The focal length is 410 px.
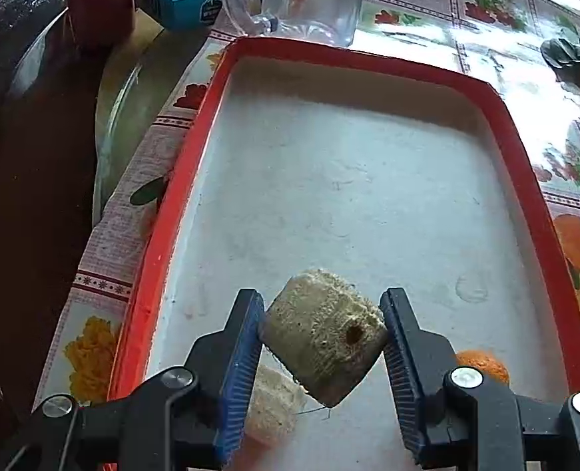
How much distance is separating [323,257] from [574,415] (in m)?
0.15

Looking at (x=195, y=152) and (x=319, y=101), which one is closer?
(x=195, y=152)

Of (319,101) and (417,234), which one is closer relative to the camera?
(417,234)

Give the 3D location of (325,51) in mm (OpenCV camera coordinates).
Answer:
(24, -133, 276)

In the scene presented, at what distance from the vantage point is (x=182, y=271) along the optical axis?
196mm

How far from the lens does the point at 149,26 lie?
1.250ft

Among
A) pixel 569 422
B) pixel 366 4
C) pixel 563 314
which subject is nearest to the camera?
pixel 569 422

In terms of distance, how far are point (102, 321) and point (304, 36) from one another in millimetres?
243

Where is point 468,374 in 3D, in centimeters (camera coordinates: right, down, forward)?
(3.8, 3.1, 7.9)

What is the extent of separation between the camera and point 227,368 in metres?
0.09

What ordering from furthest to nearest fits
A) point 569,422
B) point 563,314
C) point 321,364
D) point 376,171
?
point 376,171 > point 563,314 > point 321,364 > point 569,422

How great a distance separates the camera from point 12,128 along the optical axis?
11.27 inches

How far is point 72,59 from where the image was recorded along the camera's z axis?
350mm

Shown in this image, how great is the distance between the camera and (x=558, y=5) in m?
0.43

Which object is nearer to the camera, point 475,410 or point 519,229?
point 475,410

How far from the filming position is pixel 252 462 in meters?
0.15

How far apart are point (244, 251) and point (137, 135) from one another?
11.9cm

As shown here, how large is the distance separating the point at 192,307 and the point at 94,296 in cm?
5.1

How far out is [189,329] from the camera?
0.585 ft

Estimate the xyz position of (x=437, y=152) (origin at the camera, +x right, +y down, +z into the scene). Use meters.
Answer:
(0.101, -0.056, 0.265)

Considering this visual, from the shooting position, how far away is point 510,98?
0.33m

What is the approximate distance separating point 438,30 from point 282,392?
0.39 m

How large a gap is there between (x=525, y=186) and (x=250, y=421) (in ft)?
0.70
